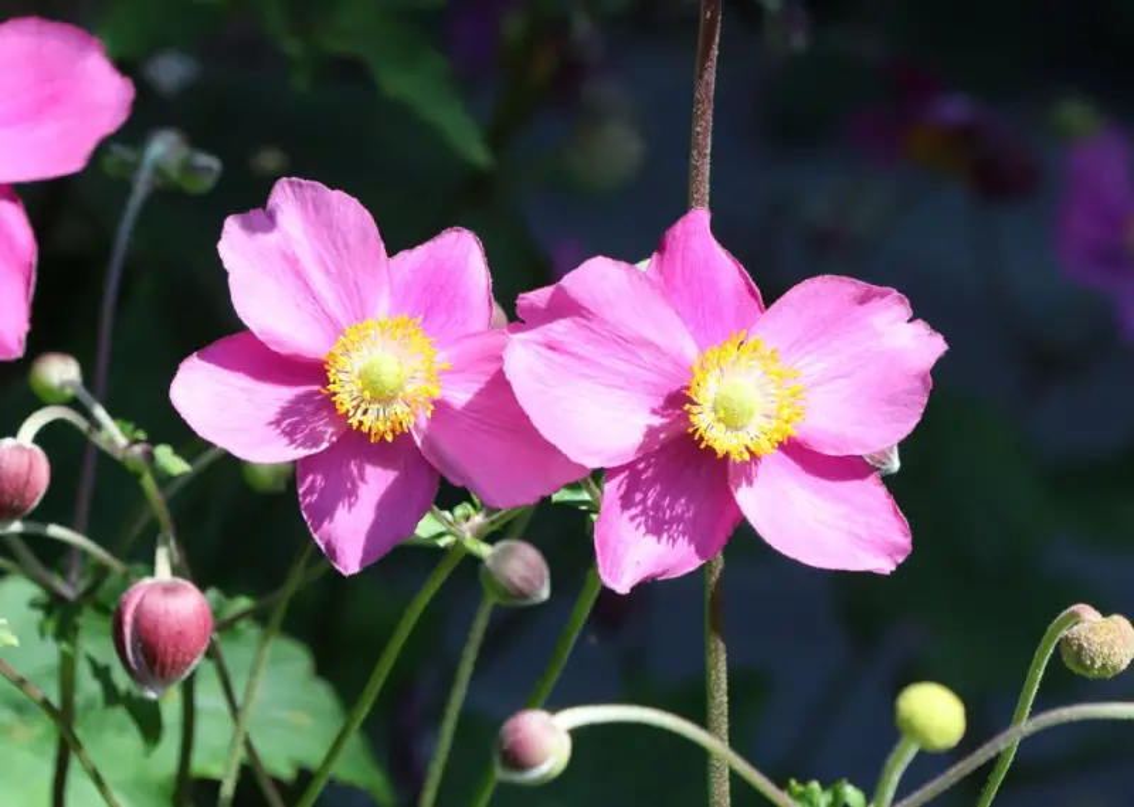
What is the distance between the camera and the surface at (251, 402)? 36.0 centimeters
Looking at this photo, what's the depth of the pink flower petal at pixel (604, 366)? 35.8 centimeters
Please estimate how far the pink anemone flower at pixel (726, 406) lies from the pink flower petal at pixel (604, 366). 2.0 centimeters
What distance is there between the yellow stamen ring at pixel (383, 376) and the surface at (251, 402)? 2.2 centimeters
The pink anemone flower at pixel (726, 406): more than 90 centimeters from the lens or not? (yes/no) no
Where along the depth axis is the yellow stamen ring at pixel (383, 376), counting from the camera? 35.4 centimeters
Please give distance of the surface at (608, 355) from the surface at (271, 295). 5.3 centimeters
